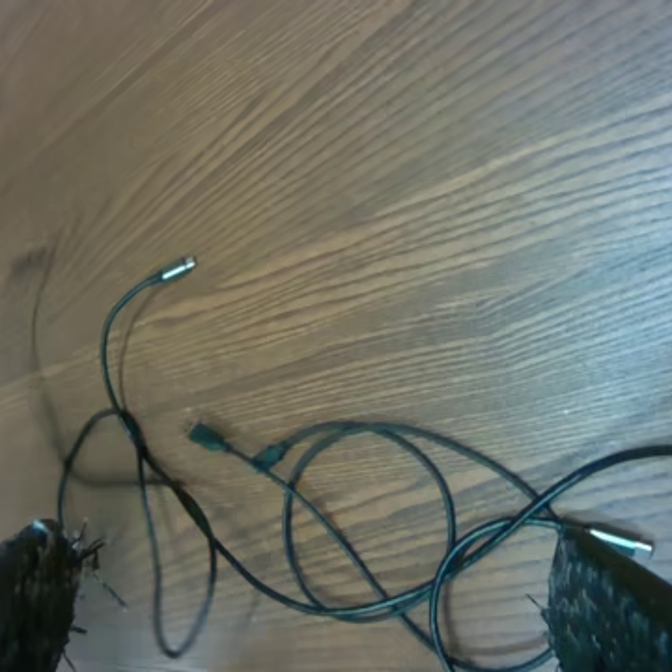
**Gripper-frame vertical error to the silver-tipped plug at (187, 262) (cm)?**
Down 7.7 centimeters

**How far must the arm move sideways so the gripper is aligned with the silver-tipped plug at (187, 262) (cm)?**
Left 10.9 centimeters

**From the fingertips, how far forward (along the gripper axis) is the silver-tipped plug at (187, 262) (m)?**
0.388 meters

